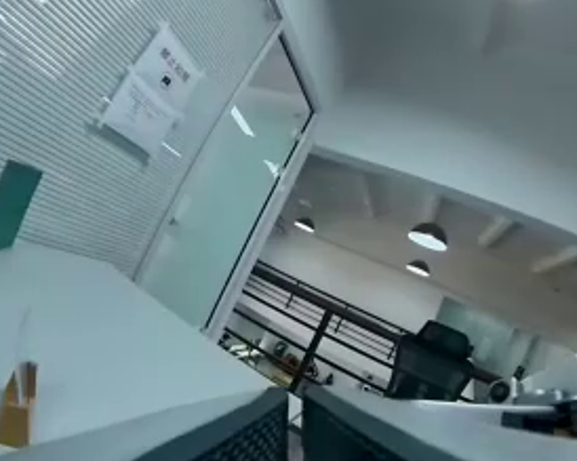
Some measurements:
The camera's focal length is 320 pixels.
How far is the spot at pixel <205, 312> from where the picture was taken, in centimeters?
233.7cm
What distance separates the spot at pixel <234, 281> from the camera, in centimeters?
245.7cm
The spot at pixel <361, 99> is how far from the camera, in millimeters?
2666mm
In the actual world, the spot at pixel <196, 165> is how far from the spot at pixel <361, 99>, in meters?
1.748m
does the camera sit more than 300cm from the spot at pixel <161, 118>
no
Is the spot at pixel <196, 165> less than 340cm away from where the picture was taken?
yes
